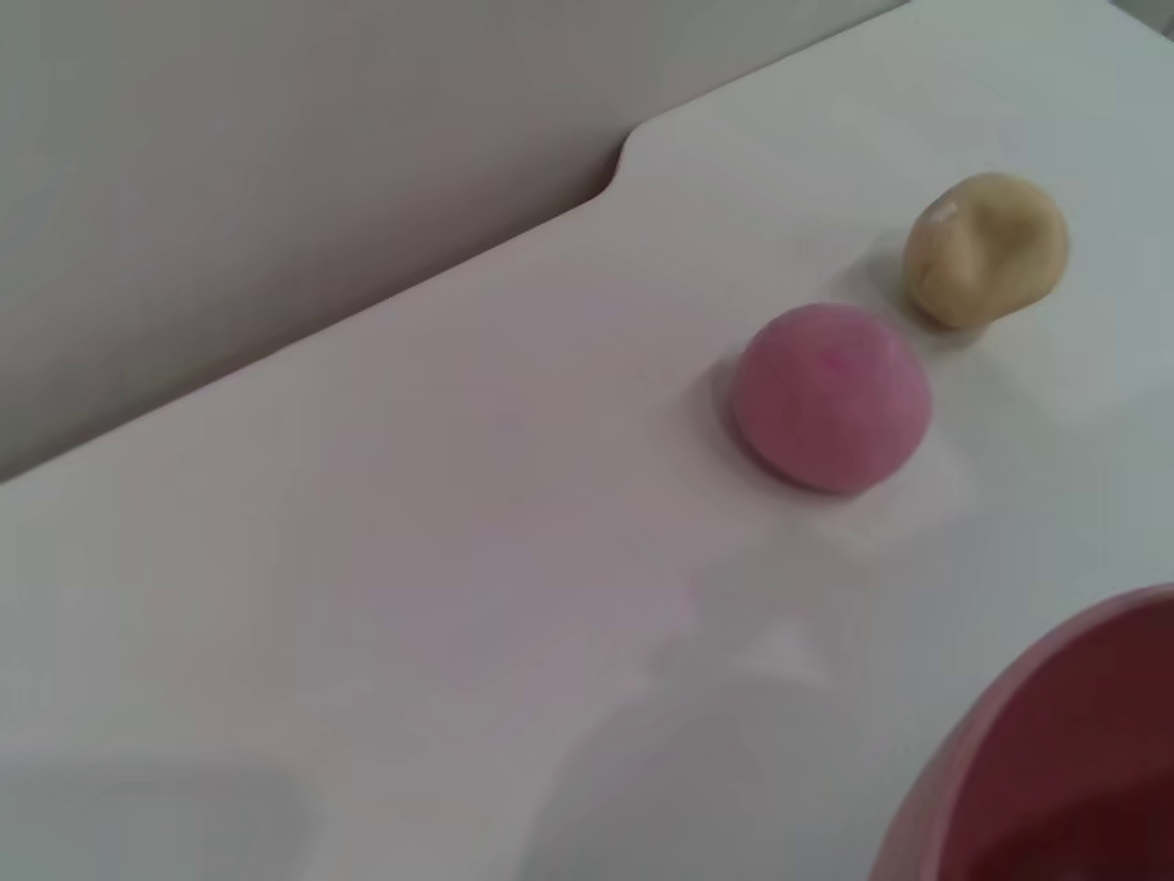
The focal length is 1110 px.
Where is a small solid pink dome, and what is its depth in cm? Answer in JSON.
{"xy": [833, 404], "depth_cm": 35.2}
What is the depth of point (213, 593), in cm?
30.2
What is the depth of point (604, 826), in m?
0.29
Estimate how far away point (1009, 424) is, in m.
0.42
